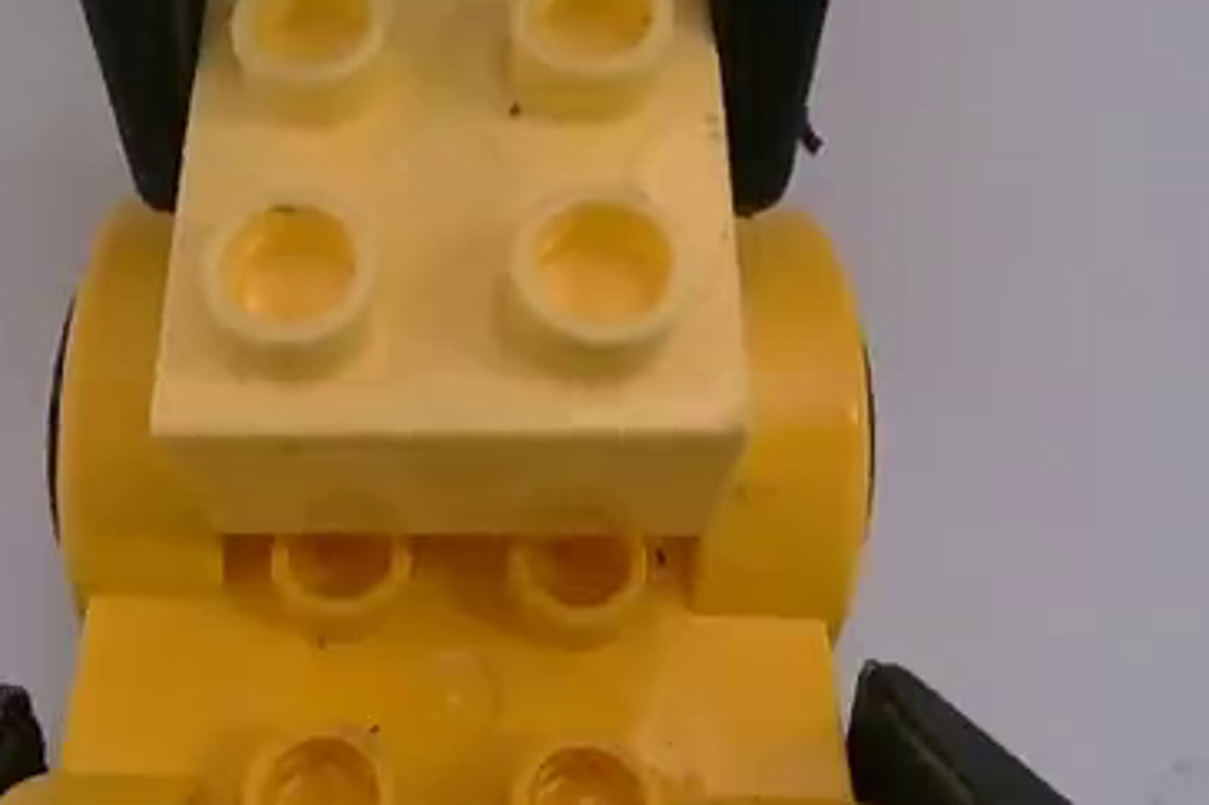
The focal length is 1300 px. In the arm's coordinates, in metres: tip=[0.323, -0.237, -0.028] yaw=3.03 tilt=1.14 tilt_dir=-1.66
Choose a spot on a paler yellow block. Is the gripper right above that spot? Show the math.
Paler yellow block: pixel (448, 269)
Spot straight below the gripper: (442, 746)
Offset right in the picture ≈ 0.002 m
Offset up in the picture ≈ 0.014 m
Picture right, in the arm's axes = (cos(yaw), sin(yaw)) = (cos(3.03), sin(3.03)) = (-0.994, 0.111)
Picture up, in the arm's axes = (-sin(yaw), cos(yaw)) = (-0.111, -0.994)
Move = offset right × picture right + offset up × picture up = 0.002 × (-0.994, 0.111) + 0.014 × (-0.111, -0.994) = (-0.004, -0.014) m
Goal = tip + move = (0.323, -0.237) + (-0.004, -0.014) = (0.319, -0.251) m
Distance to move = √((-0.004)² + (-0.014)²) = 0.015 m
Lined up (within 0.02 m)? 0.015 < 0.02, so yes
